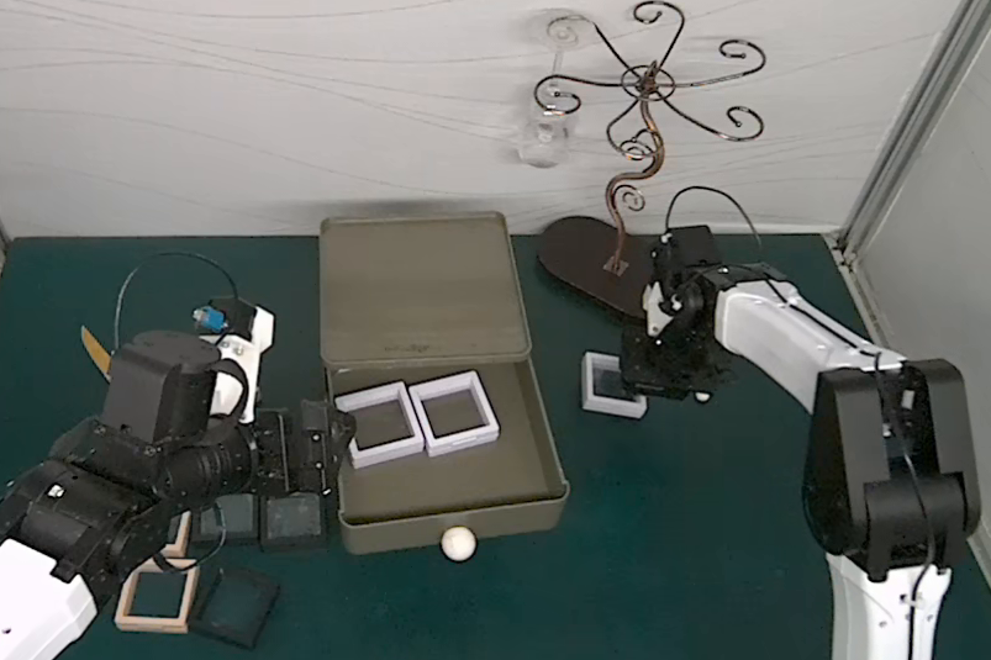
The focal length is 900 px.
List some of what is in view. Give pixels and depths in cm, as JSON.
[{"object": "clear wine glass", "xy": [559, 33], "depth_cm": 97.4}, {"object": "brown metal jewelry stand", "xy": [610, 264], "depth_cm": 118.7}]
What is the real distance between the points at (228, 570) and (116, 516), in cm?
42.7
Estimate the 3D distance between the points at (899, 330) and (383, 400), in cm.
75.9
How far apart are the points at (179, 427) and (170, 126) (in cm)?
64.8
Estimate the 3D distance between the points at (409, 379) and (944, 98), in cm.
73.7
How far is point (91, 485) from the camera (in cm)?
53.7
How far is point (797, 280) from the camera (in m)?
1.207
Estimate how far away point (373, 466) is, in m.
0.841
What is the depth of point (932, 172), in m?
1.124
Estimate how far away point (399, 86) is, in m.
1.097
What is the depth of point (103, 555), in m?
0.504
